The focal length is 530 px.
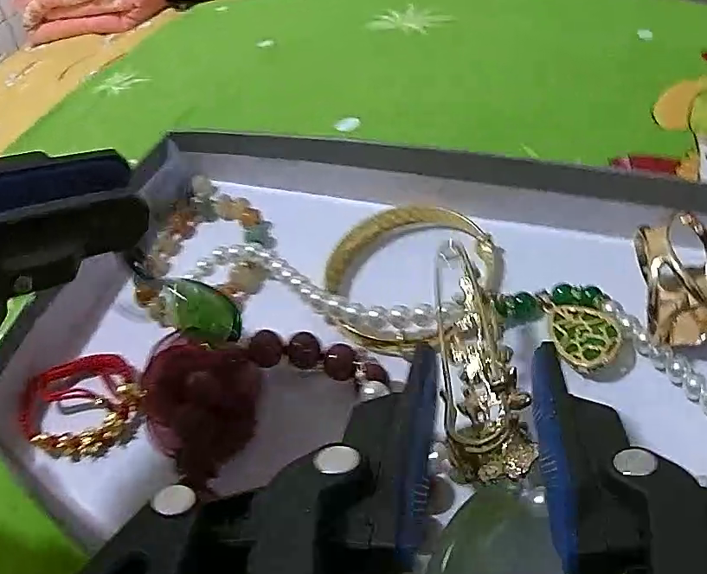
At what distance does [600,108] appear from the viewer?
226 mm

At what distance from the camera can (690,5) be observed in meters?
0.273

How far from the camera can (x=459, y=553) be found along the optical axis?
0.115m

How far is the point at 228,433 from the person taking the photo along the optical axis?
0.520ft

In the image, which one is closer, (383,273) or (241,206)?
(383,273)

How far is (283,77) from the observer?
32.9 cm

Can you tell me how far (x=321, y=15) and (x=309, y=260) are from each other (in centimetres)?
26.7

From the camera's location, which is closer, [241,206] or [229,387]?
[229,387]

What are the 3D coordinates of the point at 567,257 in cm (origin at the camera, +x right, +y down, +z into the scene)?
(7.4, -1.0, 17.5)

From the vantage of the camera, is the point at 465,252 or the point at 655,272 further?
the point at 465,252

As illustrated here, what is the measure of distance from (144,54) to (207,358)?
1.328ft

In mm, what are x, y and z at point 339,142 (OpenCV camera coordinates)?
(-7, -57, 206)

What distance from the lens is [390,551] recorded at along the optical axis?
7.2 cm

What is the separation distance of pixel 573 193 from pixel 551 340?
5.4cm

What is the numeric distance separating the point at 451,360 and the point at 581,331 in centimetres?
4.1

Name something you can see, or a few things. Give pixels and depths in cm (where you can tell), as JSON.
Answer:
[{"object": "green cartoon cloth", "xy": [564, 65], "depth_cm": 25.8}, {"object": "gold ornate pin", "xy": [478, 341], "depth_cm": 15.2}, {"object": "green pendant", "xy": [585, 334], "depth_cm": 15.0}, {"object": "gold bangle", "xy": [383, 229]}]

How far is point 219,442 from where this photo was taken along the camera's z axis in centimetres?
15.5

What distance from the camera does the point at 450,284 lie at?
0.180 meters
